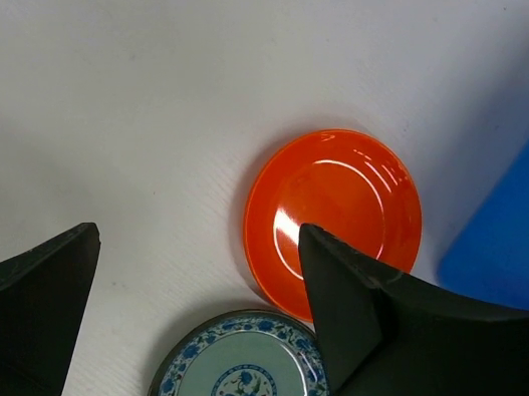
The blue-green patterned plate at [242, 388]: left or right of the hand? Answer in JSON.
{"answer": "right"}
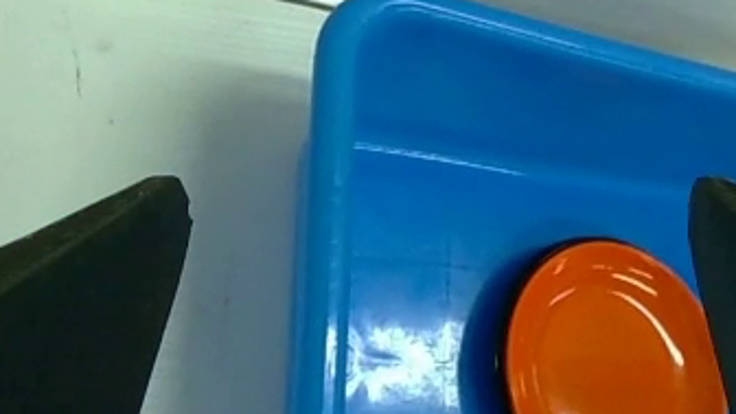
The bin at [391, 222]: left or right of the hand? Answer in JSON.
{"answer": "left"}
